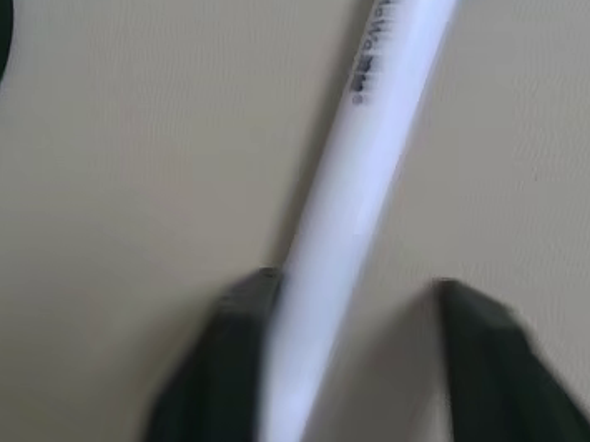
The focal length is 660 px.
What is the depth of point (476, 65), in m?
0.13
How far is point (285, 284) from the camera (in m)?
0.13
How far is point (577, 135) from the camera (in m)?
0.13
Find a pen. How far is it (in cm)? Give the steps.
Pixel: (359, 162)
Opposite edges: (323, 153), (392, 177)
Size in the image = sqrt((392 - 323)**2 + (177 - 153)**2) = 73 px
Actual size ~ 1.4 cm
Distance = focal length * actual size / size in the image = 660 * 1.4 / 73 = 12.7 cm
